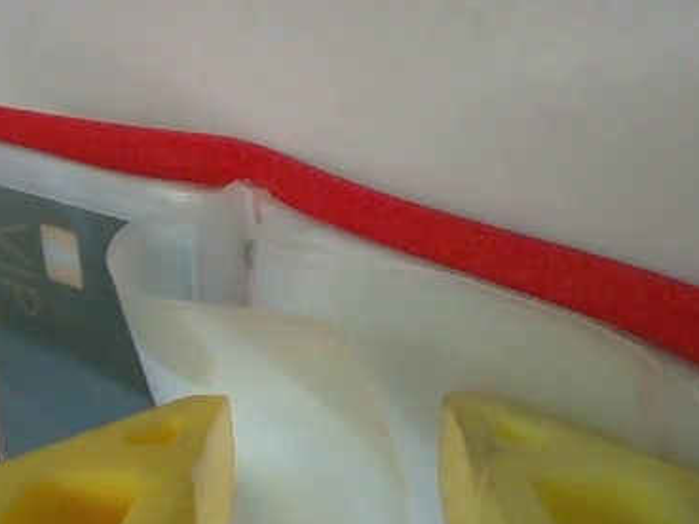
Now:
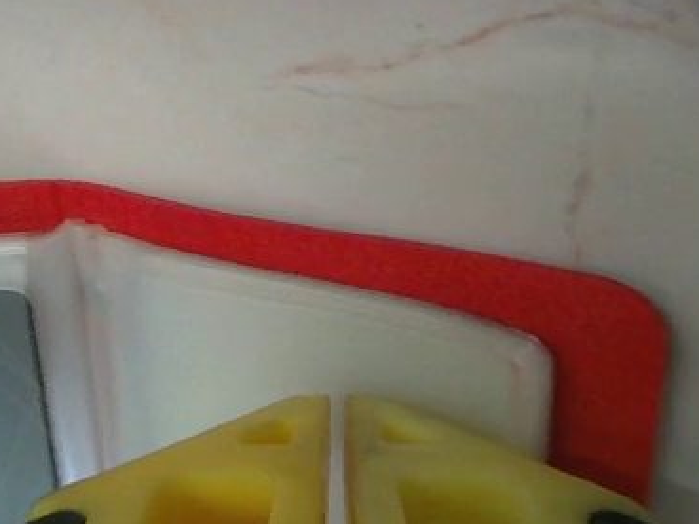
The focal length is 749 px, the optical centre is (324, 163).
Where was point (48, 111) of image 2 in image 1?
[470, 107]
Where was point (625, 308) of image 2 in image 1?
moved
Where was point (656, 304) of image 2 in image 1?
moved
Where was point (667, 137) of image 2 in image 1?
out of view
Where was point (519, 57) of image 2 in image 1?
out of view
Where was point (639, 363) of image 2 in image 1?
moved
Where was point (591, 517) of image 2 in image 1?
on the gripper
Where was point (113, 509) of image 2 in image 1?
on the gripper
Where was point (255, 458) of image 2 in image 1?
on the gripper
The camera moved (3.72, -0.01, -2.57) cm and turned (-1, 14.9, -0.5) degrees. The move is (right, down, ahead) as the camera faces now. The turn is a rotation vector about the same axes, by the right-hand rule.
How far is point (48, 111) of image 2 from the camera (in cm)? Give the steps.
Match in image 1: (470, 107)
Lens distortion: small
Without the rotation = (470, 107) rotated by (1, -14.9, 0.5) degrees = (274, 95)
Parallax in x = 274 - 48 = 226 px
Pixels from centre = 274 - 324 = -50 px
Depth = (focal length · move right - pixels from centre · move ahead) / parallax = (749 · 3.72 - (-50) · (-2.57)) / 226 = (2786.28 - 128.5) / 226 = 2657.78 / 226 = 11.8 cm
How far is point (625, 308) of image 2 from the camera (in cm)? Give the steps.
Match in image 1: it moved, so can't triangulate
Depth by eye ≈ 8.0 cm
